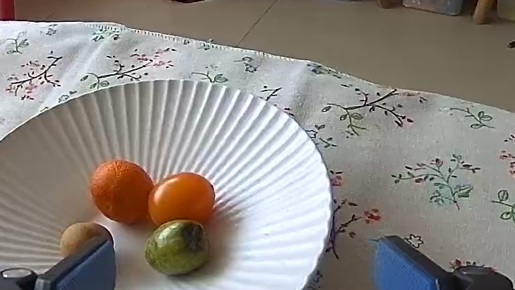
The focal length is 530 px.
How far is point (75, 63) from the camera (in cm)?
44.1
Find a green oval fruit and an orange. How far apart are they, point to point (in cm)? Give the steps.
Green oval fruit: at (176, 247), depth ~ 24.9 cm
Orange: at (121, 184), depth ~ 28.0 cm
Difference across the image ~ 4.4 cm
Depth difference = 28.0 - 24.9 = 3.1 cm
Total distance = sqrt(difference across the image**2 + depth difference**2) = sqrt(4.4**2 + 3.1**2) = 5.4 cm
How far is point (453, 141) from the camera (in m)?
0.34
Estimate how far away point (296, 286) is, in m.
0.21
